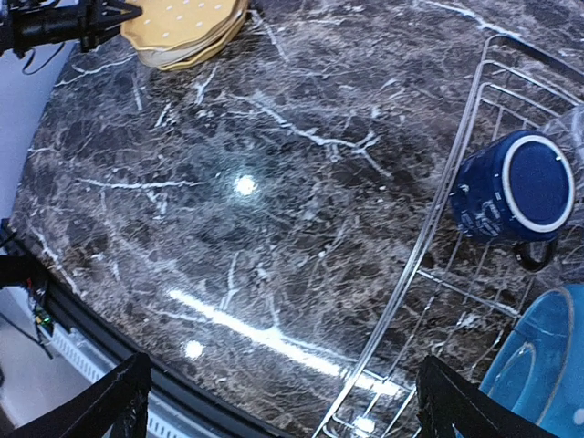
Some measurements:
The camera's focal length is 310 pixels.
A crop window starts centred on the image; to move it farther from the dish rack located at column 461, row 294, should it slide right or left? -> left
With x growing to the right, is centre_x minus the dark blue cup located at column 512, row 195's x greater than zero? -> no
